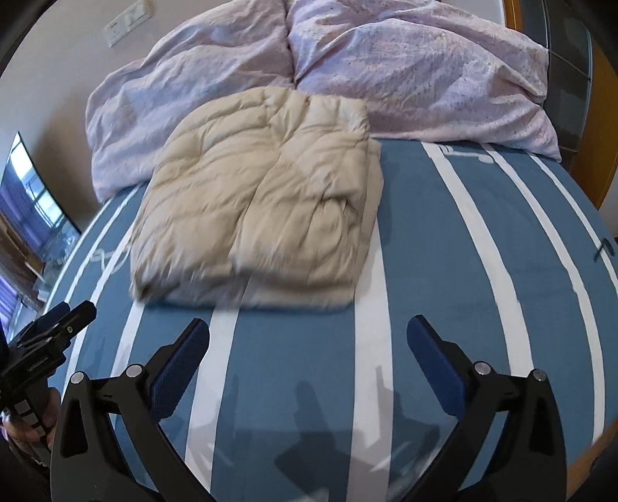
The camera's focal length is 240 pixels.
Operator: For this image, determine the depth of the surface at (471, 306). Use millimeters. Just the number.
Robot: 168
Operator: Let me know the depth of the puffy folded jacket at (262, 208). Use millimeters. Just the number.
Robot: 173
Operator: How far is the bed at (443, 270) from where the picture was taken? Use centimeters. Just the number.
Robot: 19.6
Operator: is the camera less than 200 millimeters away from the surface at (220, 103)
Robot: No.
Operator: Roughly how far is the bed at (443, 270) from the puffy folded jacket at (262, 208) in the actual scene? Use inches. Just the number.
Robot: 6.7
